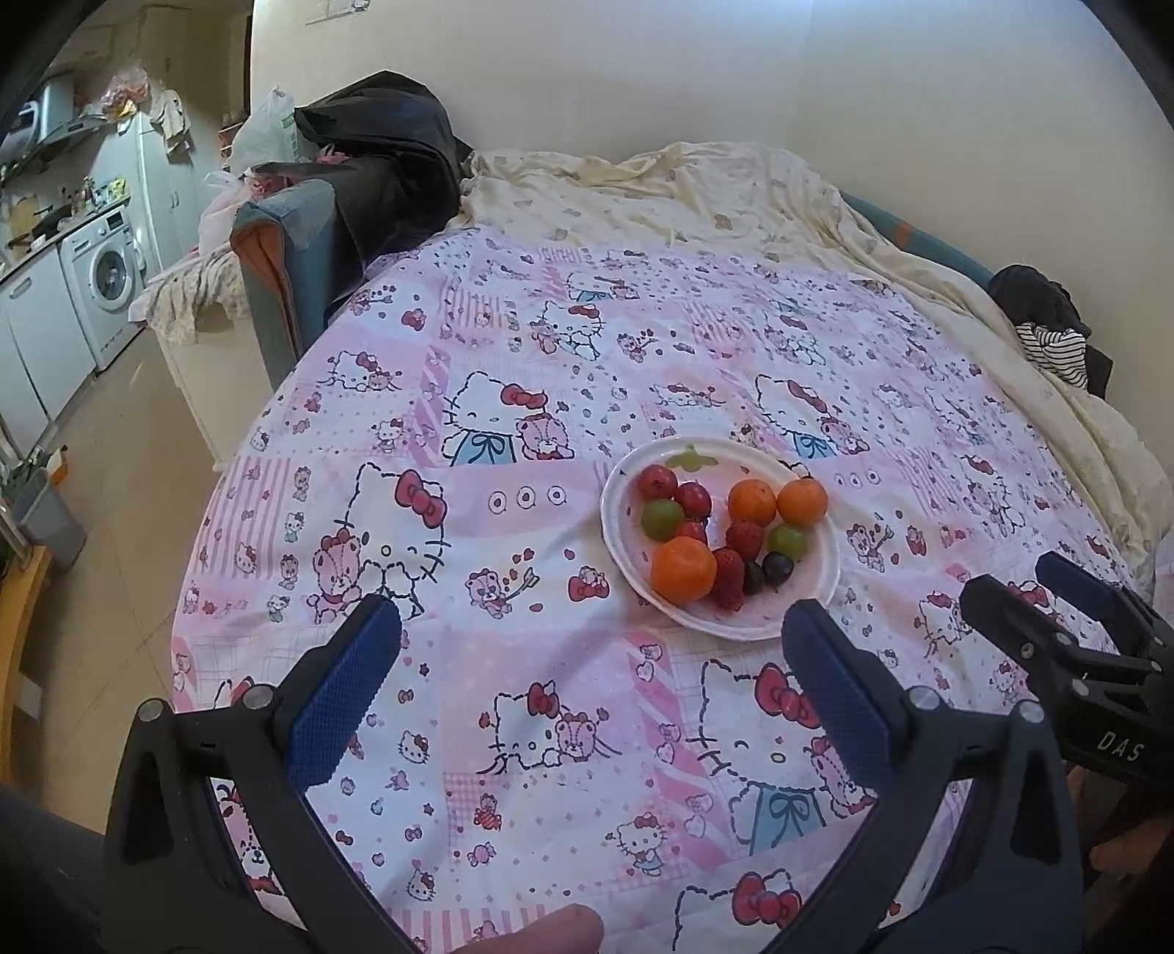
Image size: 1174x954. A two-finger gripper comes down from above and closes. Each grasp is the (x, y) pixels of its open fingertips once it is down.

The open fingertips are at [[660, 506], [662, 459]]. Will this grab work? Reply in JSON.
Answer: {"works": true}

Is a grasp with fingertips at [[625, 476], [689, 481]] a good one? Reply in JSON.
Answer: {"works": true}

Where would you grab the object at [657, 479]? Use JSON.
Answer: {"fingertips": [[624, 480], [690, 482]]}

